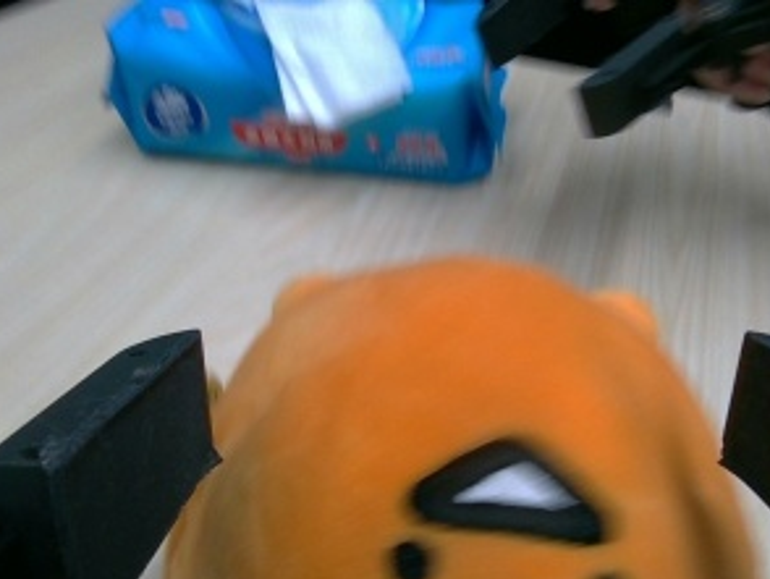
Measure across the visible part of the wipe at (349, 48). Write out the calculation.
Physical span ≈ 5.6 cm
Edges: (279, 69), (392, 36)
Span in pixels = √((392 - 279)² + (69 - 36)²) = 118 px
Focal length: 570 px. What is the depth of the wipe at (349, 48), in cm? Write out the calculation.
Distance = focal length × physical span / span in pixels = 570 × 5.6 / 118 = 27.1 cm
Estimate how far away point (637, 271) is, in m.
0.274
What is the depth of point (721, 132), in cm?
37.4
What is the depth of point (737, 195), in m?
0.323
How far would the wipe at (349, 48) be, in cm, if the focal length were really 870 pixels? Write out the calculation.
Distance = focal length × physical span / span in pixels = 870 × 5.6 / 118 = 41.3 cm
